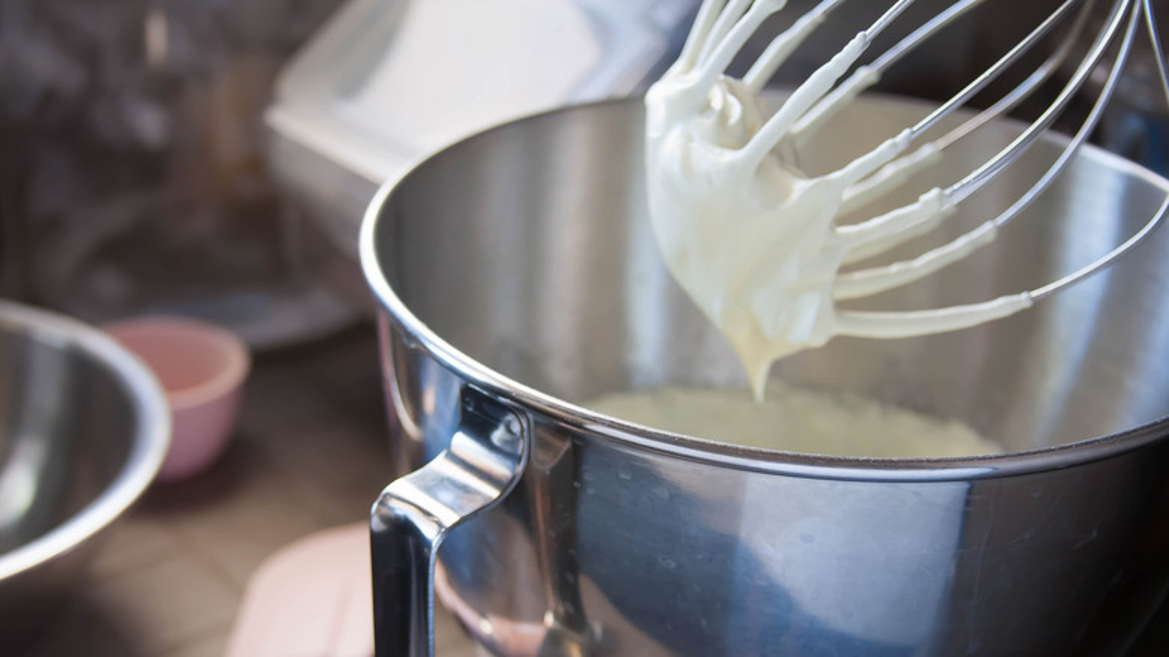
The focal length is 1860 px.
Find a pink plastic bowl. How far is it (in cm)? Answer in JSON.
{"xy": [191, 384], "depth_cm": 123.1}
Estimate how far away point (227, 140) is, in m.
1.282
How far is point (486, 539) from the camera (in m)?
0.783
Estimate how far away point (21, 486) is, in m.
1.126
